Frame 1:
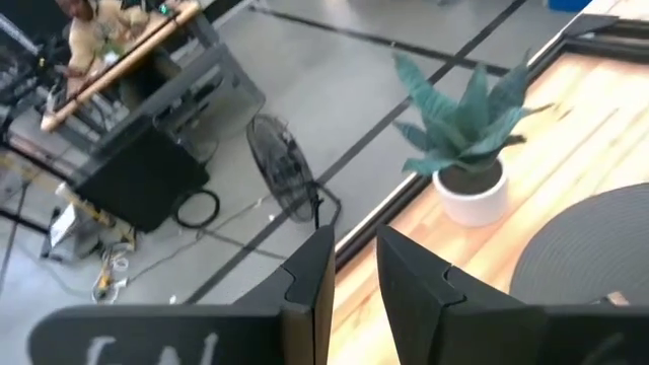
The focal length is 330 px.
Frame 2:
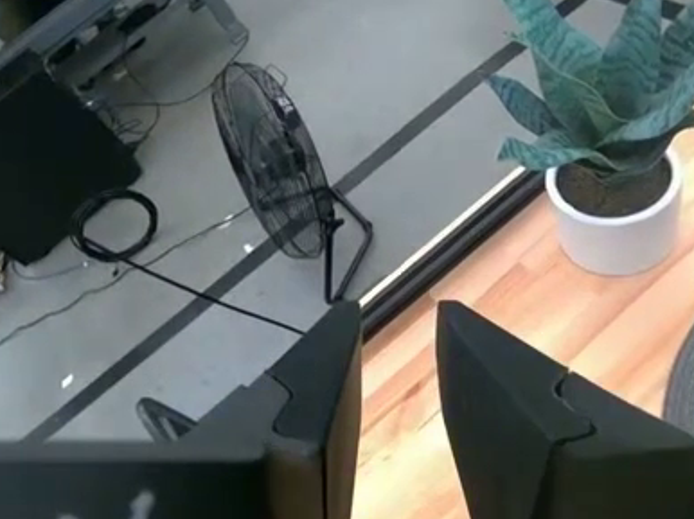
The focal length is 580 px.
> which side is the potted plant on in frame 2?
right
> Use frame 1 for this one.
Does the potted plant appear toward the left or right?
right
